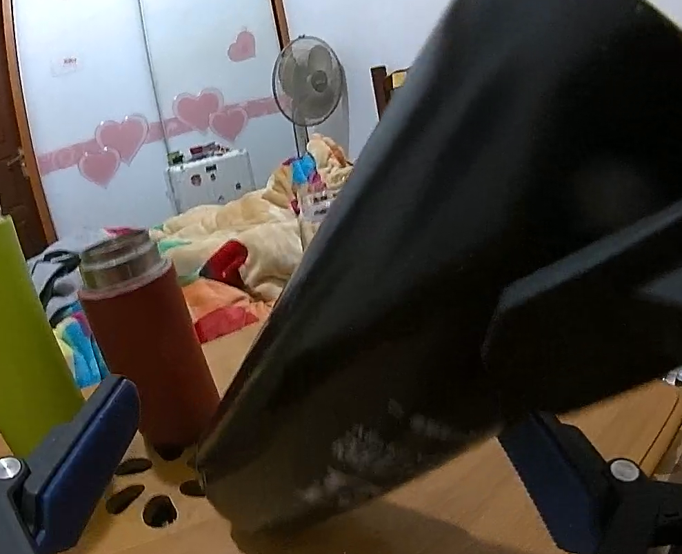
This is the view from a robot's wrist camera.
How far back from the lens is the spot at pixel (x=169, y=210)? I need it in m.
2.105 m
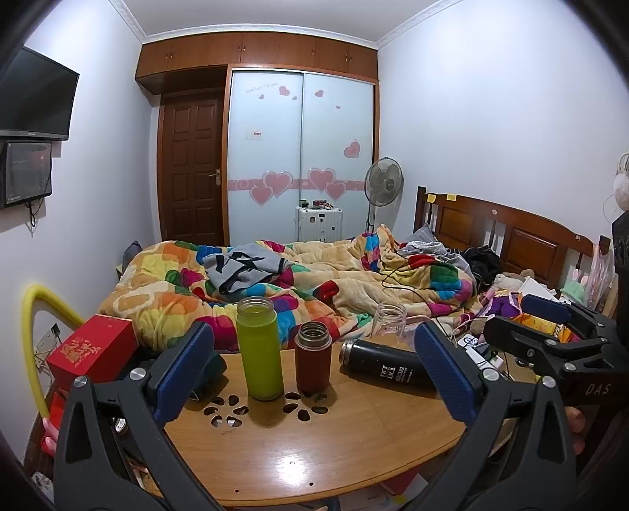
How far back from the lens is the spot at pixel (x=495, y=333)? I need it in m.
0.114 m
